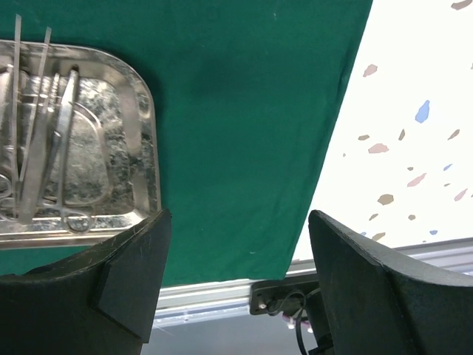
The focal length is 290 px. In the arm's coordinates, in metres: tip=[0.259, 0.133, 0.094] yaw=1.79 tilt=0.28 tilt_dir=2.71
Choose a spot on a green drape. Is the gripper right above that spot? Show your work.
Green drape: pixel (244, 110)
Spot straight below the gripper: (221, 138)
Offset right in the image ≈ 0.017 m
Offset up in the image ≈ 0.021 m
Image right, in the arm's axes = (cos(yaw), sin(yaw)) = (cos(1.79), sin(1.79)) = (-0.217, 0.976)
Image up, in the arm's axes = (-sin(yaw), cos(yaw)) = (-0.976, -0.217)
Move = offset right × image right + offset up × image up = 0.017 × (-0.217, 0.976) + 0.021 × (-0.976, -0.217) = (-0.024, 0.012) m
Goal = tip + move = (0.259, 0.133) + (-0.024, 0.012) = (0.235, 0.145) m
Length of the move = √((-0.024)² + 0.012²) = 0.027 m
Lined up (within 0.02 m)? 0.027 ≥ 0.02, so no
